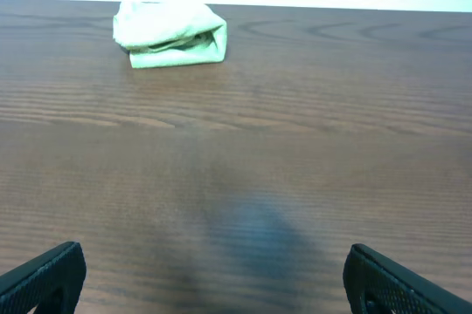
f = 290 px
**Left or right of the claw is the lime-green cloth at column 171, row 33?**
Going by the photo, left.

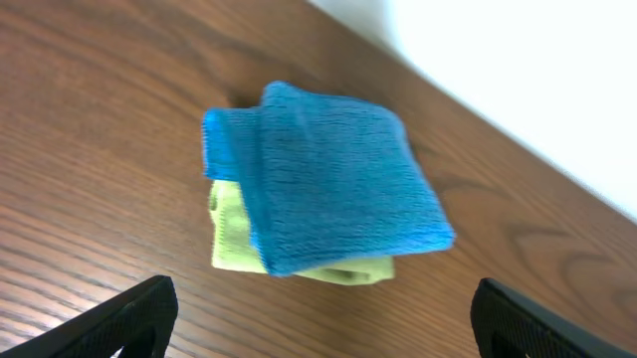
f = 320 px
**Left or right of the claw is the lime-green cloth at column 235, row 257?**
Going by the photo, left.

